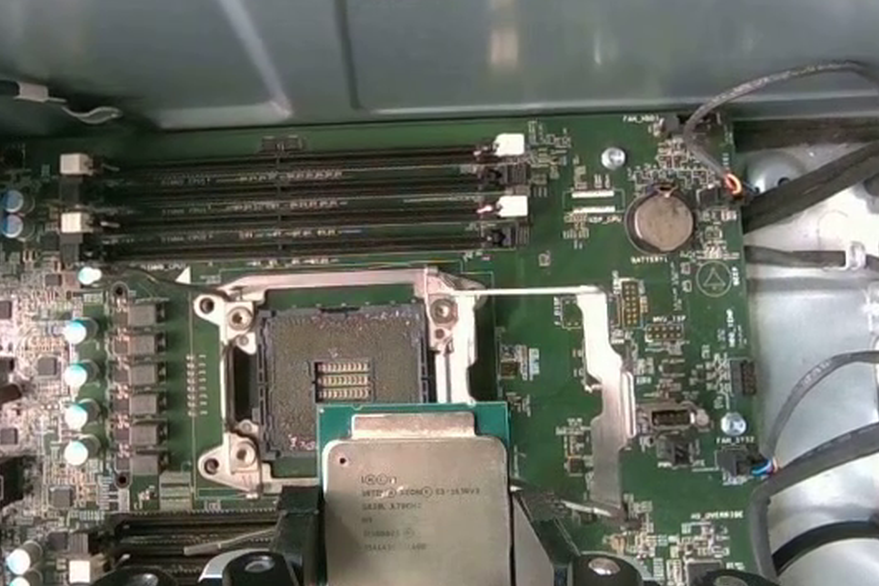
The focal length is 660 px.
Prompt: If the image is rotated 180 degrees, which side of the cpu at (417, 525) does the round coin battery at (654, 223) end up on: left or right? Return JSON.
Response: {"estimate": "left"}

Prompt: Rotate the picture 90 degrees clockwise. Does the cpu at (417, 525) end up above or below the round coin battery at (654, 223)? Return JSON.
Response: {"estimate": "above"}

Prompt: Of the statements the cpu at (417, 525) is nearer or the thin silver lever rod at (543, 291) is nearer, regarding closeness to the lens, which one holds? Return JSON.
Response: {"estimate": "the cpu is nearer"}

